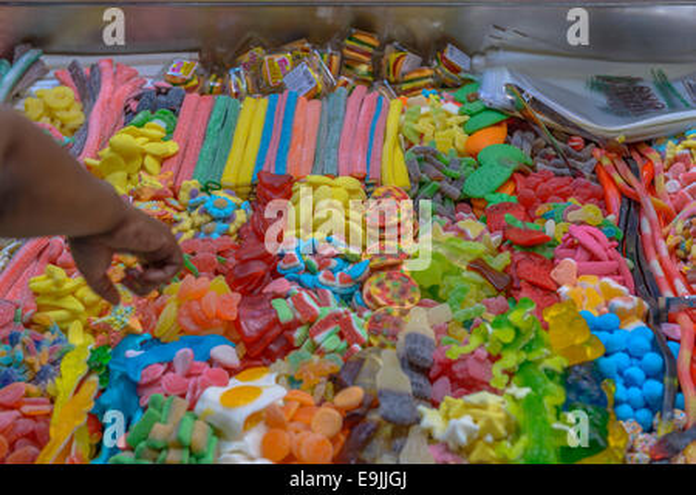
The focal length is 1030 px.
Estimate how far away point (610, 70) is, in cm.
114.8
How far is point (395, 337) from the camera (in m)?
0.878
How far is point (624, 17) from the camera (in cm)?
112.5
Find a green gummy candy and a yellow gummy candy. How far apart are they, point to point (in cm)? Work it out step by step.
Green gummy candy: at (486, 180), depth ≈ 103.7 cm
Yellow gummy candy: at (252, 144), depth ≈ 109.0 cm
Gap in the image plane ≈ 24.2 cm
Depth gap = 109.0 − 103.7 = 5.3 cm
Distance = √(gap in the image plane² + depth gap²) = √(24.2² + 5.3²) = 24.8 cm
